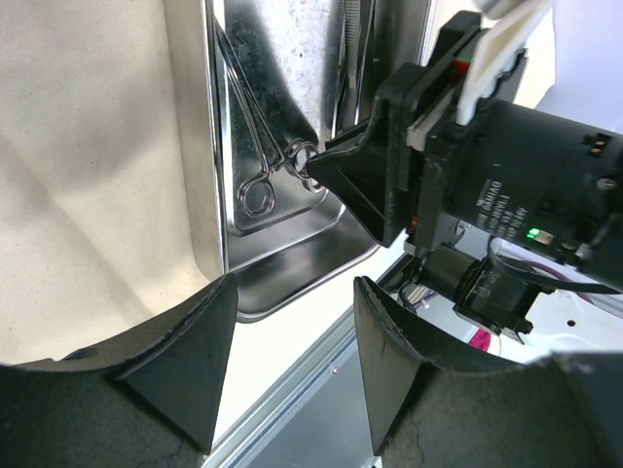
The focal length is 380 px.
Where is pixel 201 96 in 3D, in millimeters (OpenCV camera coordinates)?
(-45, -59, 159)

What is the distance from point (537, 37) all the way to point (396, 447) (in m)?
0.544

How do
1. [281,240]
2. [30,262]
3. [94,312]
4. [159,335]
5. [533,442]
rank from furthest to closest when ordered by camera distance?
[281,240] → [94,312] → [30,262] → [159,335] → [533,442]

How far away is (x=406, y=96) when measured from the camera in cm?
14.3

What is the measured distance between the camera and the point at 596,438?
0.029 meters

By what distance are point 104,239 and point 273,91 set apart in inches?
4.90

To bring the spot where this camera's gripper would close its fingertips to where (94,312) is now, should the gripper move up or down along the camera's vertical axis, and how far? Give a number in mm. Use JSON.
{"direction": "down", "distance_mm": 22}

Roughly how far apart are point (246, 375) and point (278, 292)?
0.123 m

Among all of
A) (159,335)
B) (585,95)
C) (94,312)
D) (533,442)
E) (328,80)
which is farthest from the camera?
(585,95)

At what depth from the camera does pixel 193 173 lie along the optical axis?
0.194m

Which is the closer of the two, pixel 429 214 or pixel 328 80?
pixel 429 214

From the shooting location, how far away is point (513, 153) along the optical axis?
15.1 centimetres

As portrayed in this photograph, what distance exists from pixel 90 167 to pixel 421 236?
0.160 metres

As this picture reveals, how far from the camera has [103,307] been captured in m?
0.206

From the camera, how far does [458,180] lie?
16.6 cm

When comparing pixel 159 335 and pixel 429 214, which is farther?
pixel 429 214

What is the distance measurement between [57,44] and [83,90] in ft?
0.059

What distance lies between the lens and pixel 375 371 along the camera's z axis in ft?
0.334

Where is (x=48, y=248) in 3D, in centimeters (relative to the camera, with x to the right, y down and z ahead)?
(-12.0, 0.4, 17.4)

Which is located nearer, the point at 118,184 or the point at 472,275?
the point at 118,184

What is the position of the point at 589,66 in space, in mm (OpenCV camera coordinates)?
(373, -228, 503)

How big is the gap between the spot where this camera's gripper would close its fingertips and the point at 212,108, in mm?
79

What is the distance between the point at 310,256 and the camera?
0.939 ft

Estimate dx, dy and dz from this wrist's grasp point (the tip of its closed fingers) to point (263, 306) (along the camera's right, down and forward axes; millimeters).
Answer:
(-24, 25, 89)

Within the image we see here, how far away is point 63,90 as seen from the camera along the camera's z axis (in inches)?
6.01

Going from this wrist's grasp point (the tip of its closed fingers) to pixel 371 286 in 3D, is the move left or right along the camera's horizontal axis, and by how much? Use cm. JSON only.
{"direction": "right", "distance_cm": 2.6}
